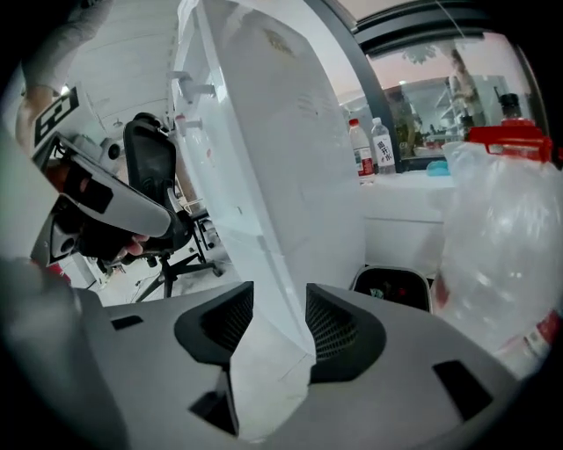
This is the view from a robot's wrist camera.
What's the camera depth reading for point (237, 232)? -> ~20.4 centimeters
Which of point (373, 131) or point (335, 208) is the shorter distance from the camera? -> point (335, 208)
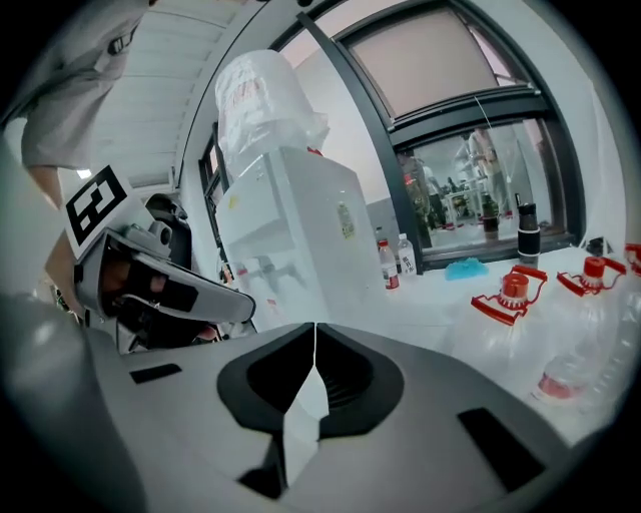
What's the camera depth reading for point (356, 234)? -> ~31.0 centimeters
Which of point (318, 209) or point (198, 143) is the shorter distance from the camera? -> point (318, 209)
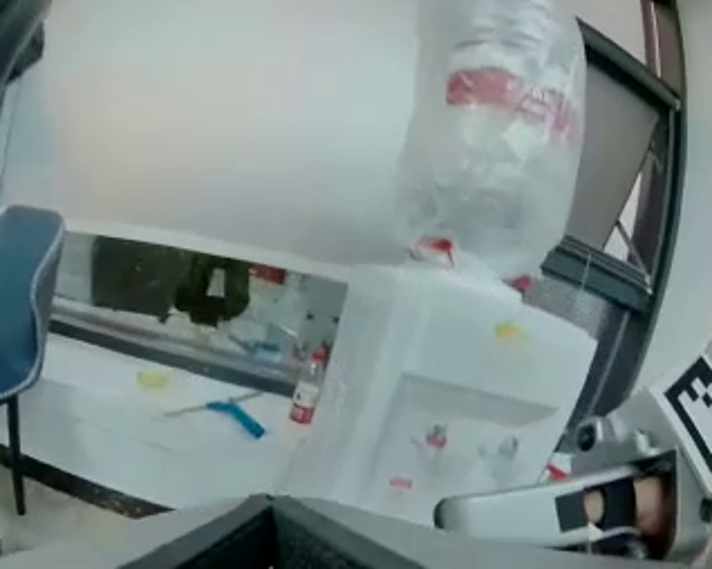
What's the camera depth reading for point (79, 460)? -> ~64.9 centimeters
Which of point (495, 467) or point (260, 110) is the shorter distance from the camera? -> point (495, 467)
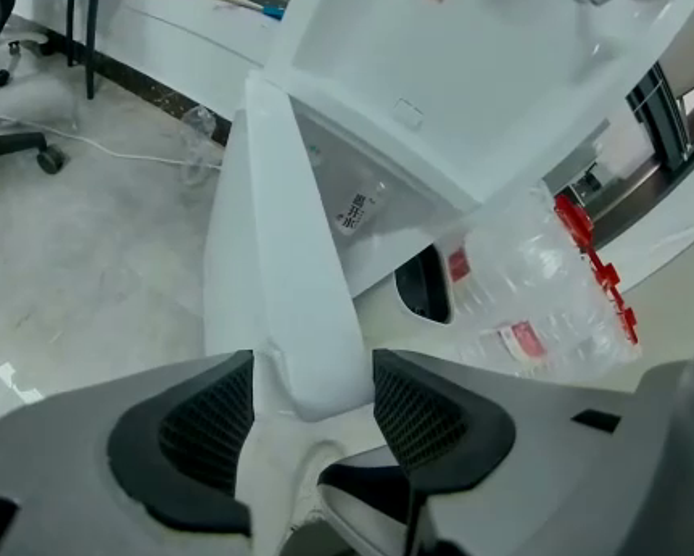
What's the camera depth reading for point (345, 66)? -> ~18.5 centimeters
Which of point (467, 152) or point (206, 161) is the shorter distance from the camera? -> point (467, 152)
